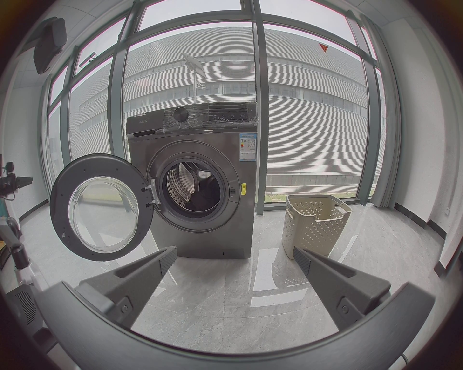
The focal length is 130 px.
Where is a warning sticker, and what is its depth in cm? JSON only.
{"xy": [248, 140], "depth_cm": 47.5}
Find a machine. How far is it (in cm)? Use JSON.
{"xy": [195, 153], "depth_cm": 49.5}
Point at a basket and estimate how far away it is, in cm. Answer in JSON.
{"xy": [328, 214], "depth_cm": 75.8}
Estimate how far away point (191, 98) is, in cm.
96.4
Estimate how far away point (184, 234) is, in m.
0.637
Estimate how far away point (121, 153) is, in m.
1.058
